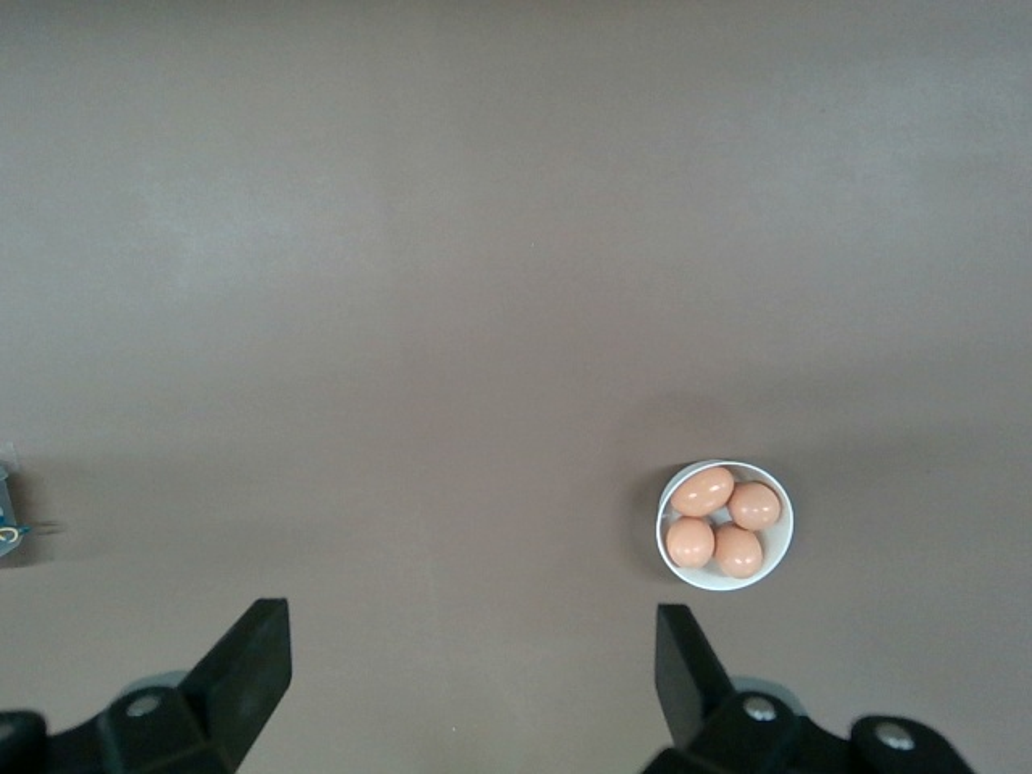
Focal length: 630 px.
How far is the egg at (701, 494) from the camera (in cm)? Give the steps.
Physical size ≈ 5.6 cm
Edge pixels: (674, 508), (732, 479)
Size in pixels = √((732 - 674)² + (508 - 479)²) = 65 px
Depth = focal length × physical size / size in pixels = 630 × 5.6 / 65 = 54.3 cm
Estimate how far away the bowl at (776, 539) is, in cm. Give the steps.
Physical size ≈ 11.7 cm
Edge pixels: (657, 525), (792, 525)
Size in pixels = 792 - 657 = 135 px
Depth = focal length × physical size / size in pixels = 630 × 11.7 / 135 = 54.6 cm
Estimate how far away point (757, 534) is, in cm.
55.4
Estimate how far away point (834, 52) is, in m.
0.516
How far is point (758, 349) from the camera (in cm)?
55.9
